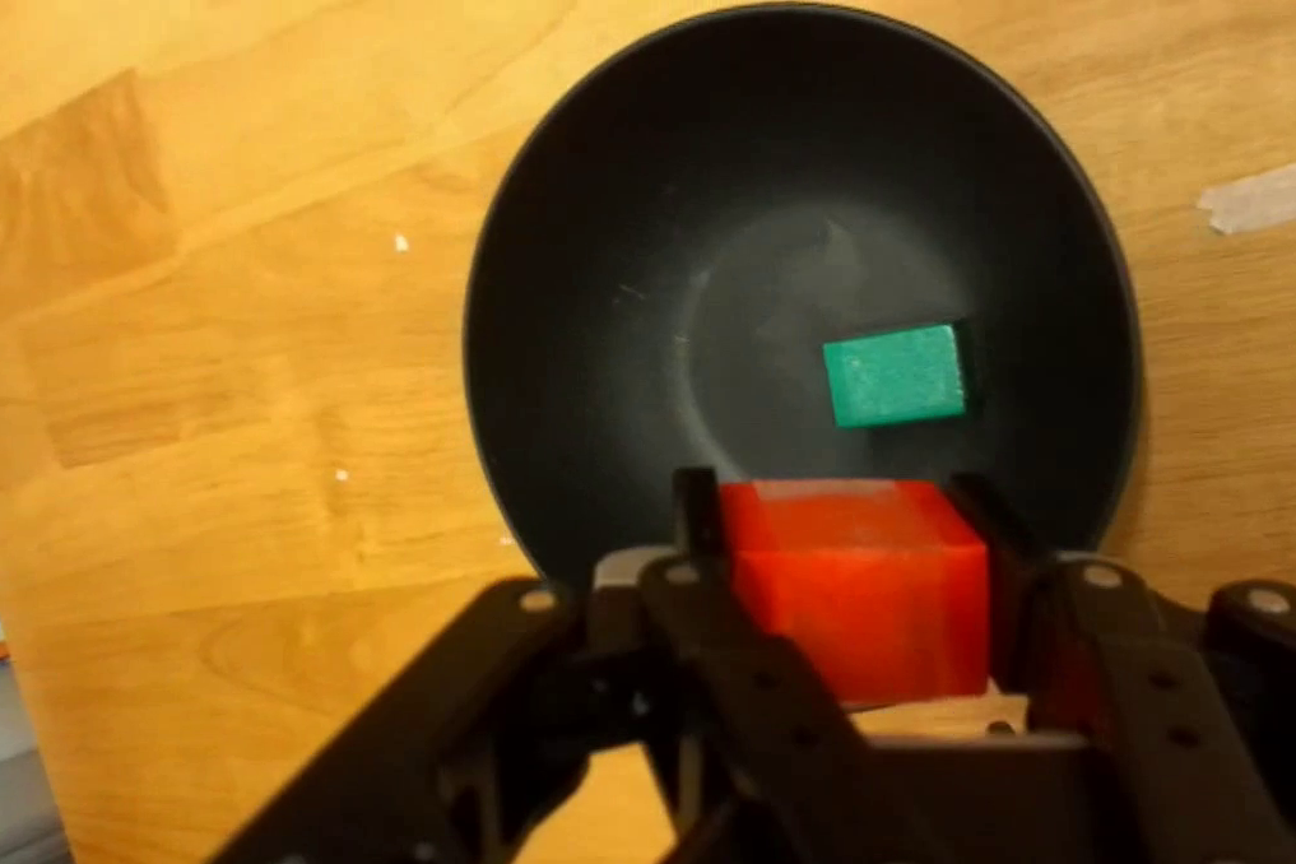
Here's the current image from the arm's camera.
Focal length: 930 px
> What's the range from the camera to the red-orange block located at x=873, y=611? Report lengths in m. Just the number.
0.134
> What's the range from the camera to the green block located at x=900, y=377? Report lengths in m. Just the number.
0.255
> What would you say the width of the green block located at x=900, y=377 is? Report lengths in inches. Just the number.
1.0
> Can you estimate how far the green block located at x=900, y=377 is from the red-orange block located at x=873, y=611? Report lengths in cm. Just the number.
13.3
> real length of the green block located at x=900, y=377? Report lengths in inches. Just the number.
1.4
